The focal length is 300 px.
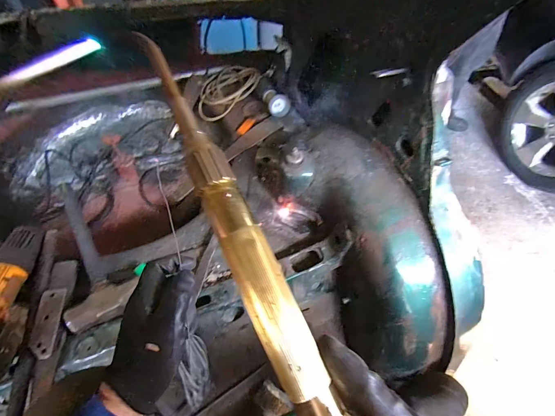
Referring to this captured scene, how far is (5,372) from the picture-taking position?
516mm

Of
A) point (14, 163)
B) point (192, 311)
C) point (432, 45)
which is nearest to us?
point (192, 311)

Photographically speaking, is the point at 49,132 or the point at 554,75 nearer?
the point at 49,132

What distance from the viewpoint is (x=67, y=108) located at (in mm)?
995

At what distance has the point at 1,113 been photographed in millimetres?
859

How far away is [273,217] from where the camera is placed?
0.720 m

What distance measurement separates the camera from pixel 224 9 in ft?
2.865

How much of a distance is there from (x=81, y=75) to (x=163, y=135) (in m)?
0.297

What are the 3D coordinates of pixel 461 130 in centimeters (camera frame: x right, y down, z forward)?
(136.8, -57.5, 218.0)

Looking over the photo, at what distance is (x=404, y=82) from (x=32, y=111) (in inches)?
39.64

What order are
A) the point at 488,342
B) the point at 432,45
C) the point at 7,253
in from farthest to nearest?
the point at 488,342 → the point at 7,253 → the point at 432,45

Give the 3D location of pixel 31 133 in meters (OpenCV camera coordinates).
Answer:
(-0.720, -0.217, 0.938)

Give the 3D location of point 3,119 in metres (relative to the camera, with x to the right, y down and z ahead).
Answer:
(-0.734, -0.239, 0.866)

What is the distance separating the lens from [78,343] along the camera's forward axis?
1.790 ft

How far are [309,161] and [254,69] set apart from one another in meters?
0.522

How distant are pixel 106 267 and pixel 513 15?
2.404 metres

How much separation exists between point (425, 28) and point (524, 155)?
6.188 feet

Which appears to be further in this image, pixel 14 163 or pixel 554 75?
pixel 554 75

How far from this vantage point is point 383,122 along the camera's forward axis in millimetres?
590

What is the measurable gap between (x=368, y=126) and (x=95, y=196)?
0.785 meters

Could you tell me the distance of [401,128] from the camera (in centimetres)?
54.4

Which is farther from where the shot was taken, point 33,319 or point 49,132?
point 49,132

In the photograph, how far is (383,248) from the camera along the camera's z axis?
21.90 inches
